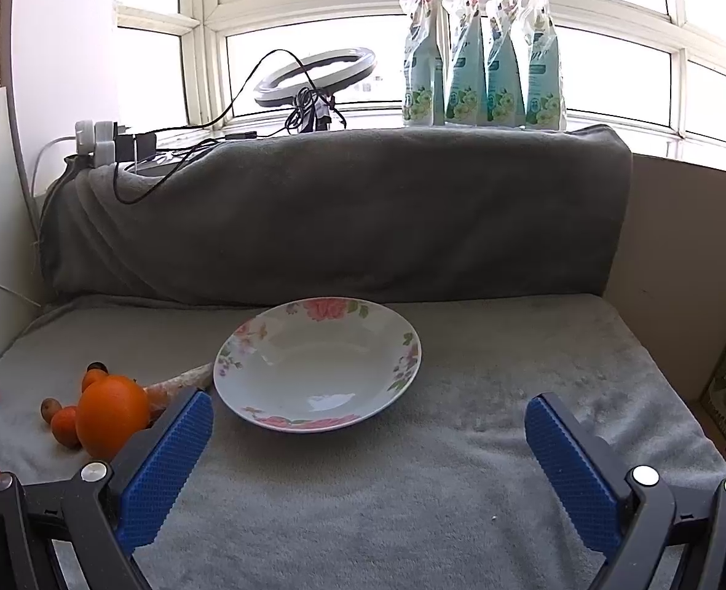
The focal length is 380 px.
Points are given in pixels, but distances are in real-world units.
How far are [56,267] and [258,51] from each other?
0.92 m

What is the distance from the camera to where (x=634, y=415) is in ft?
0.80

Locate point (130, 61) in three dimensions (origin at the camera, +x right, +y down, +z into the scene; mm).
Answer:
(-578, -574, 672)

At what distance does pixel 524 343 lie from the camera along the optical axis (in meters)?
0.35

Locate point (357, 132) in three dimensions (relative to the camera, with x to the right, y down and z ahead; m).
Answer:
(-0.006, -0.165, 0.361)

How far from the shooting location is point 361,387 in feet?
1.02

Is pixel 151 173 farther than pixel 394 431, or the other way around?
pixel 151 173

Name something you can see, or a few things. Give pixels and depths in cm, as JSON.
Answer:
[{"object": "flowered plate", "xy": [321, 368], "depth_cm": 34.0}]

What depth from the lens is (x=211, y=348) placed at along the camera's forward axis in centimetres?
38.4

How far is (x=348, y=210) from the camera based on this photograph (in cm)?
38.8

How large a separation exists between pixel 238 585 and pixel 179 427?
6.22 inches

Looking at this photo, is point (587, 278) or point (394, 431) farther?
point (587, 278)

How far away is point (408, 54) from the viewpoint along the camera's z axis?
1.556 feet

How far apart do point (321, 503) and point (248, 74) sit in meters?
1.21

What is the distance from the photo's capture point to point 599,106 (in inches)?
37.51

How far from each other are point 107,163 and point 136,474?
51.4 centimetres

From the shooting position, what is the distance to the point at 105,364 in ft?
1.19

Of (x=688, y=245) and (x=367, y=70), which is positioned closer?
(x=688, y=245)
